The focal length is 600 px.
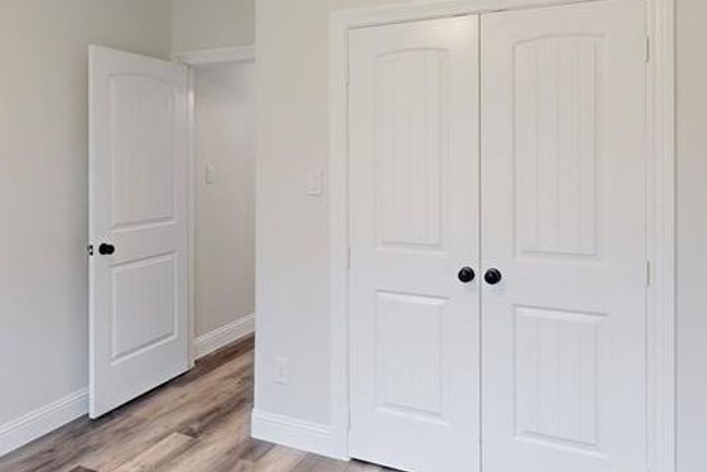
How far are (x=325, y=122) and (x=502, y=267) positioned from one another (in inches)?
39.9

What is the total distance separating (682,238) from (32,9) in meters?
3.05

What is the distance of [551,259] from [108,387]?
7.85 feet

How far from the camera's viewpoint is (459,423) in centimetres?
272

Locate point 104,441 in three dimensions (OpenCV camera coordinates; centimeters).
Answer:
(-125, 100, 306)

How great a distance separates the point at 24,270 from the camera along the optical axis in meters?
2.93

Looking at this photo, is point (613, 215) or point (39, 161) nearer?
point (613, 215)

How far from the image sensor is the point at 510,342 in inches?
101

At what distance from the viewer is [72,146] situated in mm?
3118

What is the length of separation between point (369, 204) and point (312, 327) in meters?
0.67

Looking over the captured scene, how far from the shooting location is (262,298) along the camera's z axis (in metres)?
3.05

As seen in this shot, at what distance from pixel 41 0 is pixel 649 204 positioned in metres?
2.93

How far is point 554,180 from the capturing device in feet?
7.90

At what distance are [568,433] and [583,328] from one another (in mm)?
418

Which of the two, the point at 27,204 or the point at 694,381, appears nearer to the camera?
the point at 694,381

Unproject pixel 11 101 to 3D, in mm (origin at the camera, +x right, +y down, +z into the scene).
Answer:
(-1672, -657, 2758)

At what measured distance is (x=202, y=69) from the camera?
13.4 ft

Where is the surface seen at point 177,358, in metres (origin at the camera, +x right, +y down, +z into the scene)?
(-1.13, 0.76, 3.88)

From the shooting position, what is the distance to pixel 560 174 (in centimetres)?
240

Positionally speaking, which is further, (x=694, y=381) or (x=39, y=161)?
(x=39, y=161)

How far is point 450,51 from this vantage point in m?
2.52
